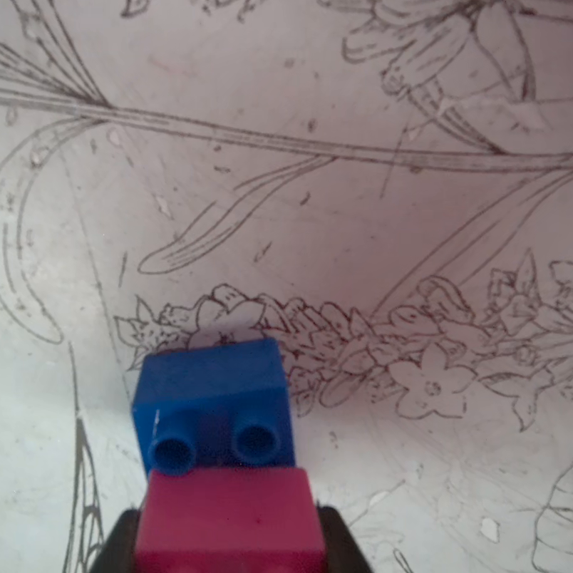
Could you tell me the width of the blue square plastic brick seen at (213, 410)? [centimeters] Approximately 3.1 centimeters
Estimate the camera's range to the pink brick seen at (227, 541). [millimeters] Approximately 78 millimeters
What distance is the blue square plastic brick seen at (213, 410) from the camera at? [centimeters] Approximately 9.2 centimeters
